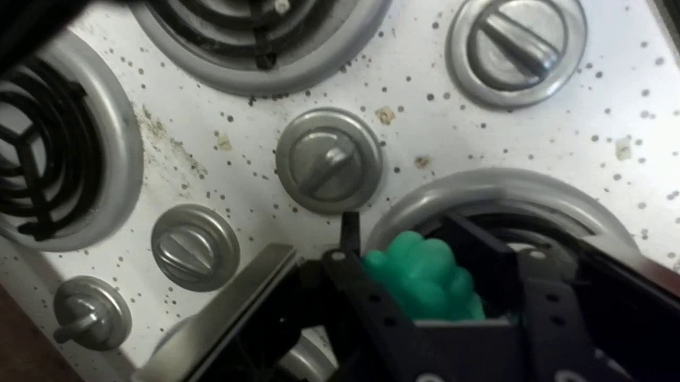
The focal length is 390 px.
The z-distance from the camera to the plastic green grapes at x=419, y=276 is 13.4cm.
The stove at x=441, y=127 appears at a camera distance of 18.5cm.
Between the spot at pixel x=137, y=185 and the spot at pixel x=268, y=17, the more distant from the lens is the spot at pixel x=137, y=185.
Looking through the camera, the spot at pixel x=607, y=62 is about 16.4cm away.
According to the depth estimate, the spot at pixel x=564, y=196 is 17.7cm from the camera.
